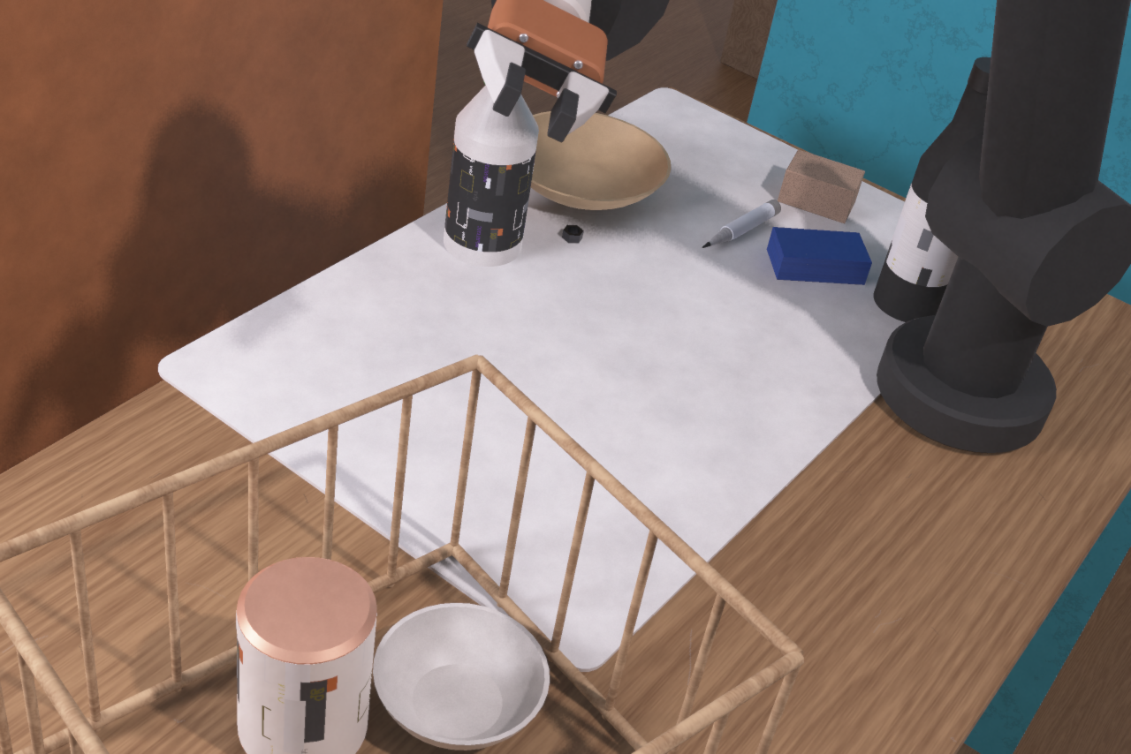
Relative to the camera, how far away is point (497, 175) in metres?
1.154

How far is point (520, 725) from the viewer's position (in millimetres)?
820

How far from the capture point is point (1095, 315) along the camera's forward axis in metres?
1.290

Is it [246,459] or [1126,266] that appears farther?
[1126,266]

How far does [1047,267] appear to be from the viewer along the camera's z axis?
996mm

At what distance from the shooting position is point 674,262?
4.120 feet

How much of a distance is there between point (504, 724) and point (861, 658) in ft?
0.817

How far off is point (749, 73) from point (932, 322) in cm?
240.0

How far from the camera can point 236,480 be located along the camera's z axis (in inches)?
38.77

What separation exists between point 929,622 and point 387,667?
1.225ft

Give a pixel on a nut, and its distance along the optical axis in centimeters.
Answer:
(573, 234), 125.2 centimeters

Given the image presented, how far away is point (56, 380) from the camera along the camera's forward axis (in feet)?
4.728

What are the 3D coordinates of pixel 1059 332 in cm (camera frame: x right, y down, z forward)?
(43.4, -3.9, 126.2)

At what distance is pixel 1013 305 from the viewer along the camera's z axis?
1.042 metres

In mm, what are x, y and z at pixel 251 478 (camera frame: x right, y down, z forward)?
(-170, 55, 777)

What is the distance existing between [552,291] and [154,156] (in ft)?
1.519

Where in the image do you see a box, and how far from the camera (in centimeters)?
[821,186], 133.1 centimeters

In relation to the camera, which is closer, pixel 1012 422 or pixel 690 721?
pixel 690 721

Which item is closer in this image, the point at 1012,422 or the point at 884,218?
the point at 1012,422
